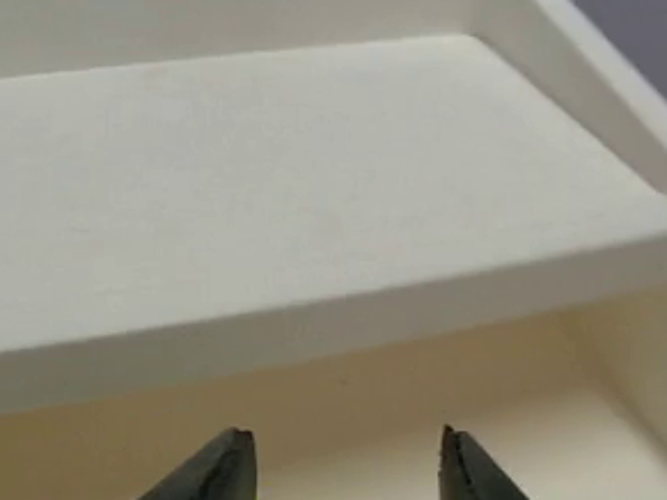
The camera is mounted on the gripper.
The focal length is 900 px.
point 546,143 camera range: 13 inches
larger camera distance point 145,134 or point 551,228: point 145,134
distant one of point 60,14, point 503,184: point 60,14
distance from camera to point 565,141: 13 inches
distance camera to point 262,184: 12 inches
